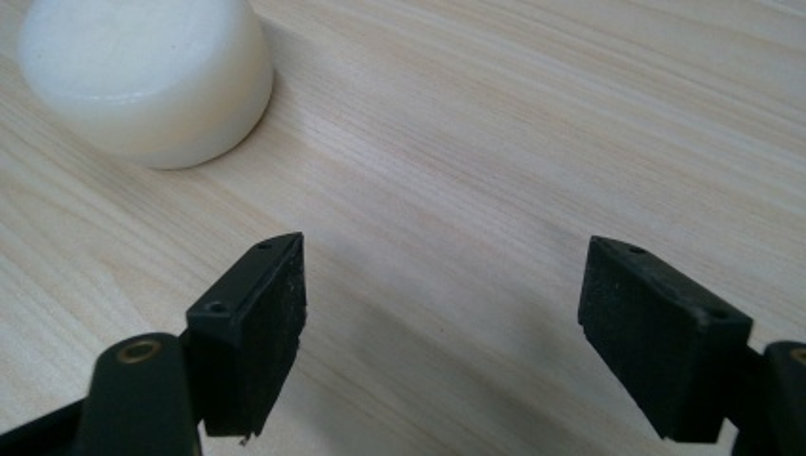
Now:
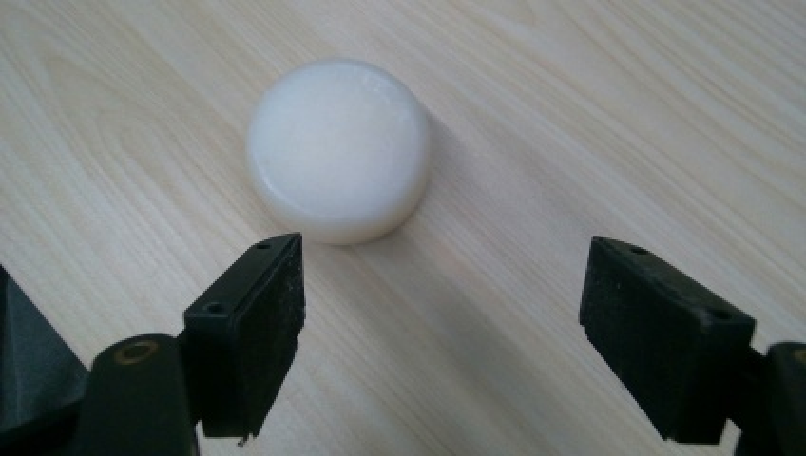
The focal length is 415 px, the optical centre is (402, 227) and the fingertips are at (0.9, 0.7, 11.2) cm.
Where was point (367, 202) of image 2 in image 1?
[167, 69]
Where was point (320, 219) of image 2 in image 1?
[113, 104]
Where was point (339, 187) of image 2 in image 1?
[131, 61]
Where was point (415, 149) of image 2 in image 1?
[223, 9]
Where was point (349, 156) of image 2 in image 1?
[141, 28]
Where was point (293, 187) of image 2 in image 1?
[73, 76]
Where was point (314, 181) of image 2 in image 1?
[99, 62]
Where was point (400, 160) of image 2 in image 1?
[204, 21]
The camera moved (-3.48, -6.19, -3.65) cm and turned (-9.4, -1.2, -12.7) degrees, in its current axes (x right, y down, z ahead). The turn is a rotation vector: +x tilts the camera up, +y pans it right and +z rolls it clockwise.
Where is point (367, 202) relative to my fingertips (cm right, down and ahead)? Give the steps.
Same point in image 1: (167, 69)
Lens distortion: small
With the camera's turn undone = (167, 69) rotated by (9.4, 1.2, 12.7) degrees = (209, -65)
Parallax in y = -65 - 202 = -267 px
Pixels from centre = -65 - 227 = -292 px
Depth = (focal length × move down - pixels from centre × move ahead) / parallax = (415 × (-6.19) - (-292) × (-3.65)) / (-267) = (-2568.85 - 1065.8) / (-267) = -3634.65 / (-267) = 13.6 cm
Right of the camera = (x - centre x) × depth / focal length = (367 - 402) × 13.6 / 415 = -1.1 cm
Down from the camera = (y - centre y) × depth / focal length = (202 - 227) × 13.6 / 415 = -0.8 cm
From the fingertips = (right, down, depth) - fingertips = (-1.1, -0.8, 13.6) - (0.9, 0.7, 11.2) = (-2.0, -1.5, 2.4) cm
Is that point where the fingertips would close? no
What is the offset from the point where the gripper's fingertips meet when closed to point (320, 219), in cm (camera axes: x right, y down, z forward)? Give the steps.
Same point in image 1: (113, 104)
Lens distortion: small
With the camera's turn undone = (113, 104) rotated by (9.4, 1.2, 12.7) degrees = (148, -37)
Parallax in y = -37 - 219 = -256 px
Pixels from centre = -37 - 227 = -264 px
Depth = (focal length × move down - pixels from centre × move ahead) / parallax = (415 × (-6.19) - (-264) × (-3.65)) / (-256) = (-2568.85 - 963.6) / (-256) = -3532.45 / (-256) = 13.8 cm
Right of the camera = (x - centre x) × depth / focal length = (320 - 402) × 13.8 / 415 = -2.7 cm
Down from the camera = (y - centre y) × depth / focal length = (219 - 227) × 13.8 / 415 = -0.3 cm
From the fingertips = (right, down, depth) - fingertips = (-2.7, -0.3, 13.8) - (0.9, 0.7, 11.2) = (-3.6, -1.0, 2.6) cm
Is that point where the fingertips would close? no
